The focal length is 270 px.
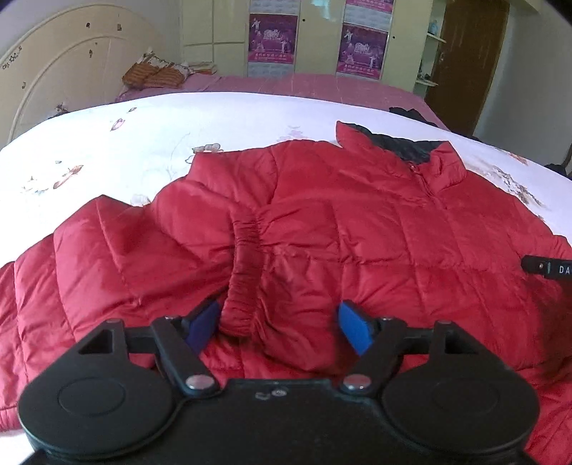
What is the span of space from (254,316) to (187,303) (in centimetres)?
3.9

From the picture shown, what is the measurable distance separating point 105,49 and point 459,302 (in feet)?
5.268

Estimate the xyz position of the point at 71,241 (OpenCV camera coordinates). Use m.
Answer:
(-0.161, -0.001, 0.157)

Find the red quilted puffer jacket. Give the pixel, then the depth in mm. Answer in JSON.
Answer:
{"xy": [340, 222], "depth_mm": 178}

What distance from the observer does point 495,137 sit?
7.030ft

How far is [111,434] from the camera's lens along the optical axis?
0.116 feet

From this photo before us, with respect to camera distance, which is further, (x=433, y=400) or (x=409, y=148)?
(x=409, y=148)

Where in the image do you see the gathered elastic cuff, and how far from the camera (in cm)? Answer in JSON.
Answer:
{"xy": [243, 271], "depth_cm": 14.7}

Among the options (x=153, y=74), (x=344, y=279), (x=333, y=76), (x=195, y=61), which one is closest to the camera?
(x=344, y=279)

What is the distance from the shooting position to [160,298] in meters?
0.137

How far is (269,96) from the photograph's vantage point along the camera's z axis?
41.2cm

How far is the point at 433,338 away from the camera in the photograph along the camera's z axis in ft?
0.258

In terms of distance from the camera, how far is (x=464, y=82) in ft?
6.644

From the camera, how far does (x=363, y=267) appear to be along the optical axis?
0.159m

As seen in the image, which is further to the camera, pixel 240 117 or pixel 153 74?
pixel 153 74

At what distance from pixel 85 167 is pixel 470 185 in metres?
0.475

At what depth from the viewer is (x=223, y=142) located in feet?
0.994

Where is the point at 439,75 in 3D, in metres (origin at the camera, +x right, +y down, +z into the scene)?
(1.669, -1.771, 2.034)

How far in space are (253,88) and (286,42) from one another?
86.9 cm
